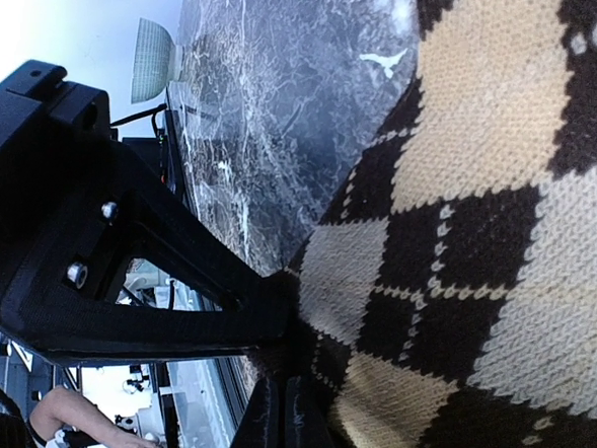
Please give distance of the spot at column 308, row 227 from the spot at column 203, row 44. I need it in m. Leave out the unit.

0.233

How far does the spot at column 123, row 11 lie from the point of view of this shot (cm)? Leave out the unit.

43.1

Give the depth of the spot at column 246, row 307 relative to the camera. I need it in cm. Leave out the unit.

10.0

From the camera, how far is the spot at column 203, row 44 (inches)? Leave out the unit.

10.4

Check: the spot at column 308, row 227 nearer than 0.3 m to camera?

yes

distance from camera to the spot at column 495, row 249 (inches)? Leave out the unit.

1.8

